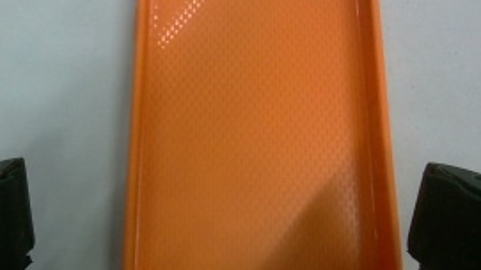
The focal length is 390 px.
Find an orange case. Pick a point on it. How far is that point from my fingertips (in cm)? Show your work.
Where the fingertips would meet: at (217, 185), depth ≈ 11.4 cm
Orange case: at (261, 233), depth ≈ 11.4 cm
Ahead = object depth - fingertip depth = 11.4 - 11.4 = 0.0 cm
Right of the fingertips ≈ 1.3 cm
Down from the fingertips ≈ 1.4 cm
Straight-line distance = √(ahead² + right² + down²) = √(0.0² + 1.3² + 1.4²) = 1.9 cm
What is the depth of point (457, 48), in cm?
12.9
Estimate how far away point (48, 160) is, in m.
0.121
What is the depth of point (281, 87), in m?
0.125
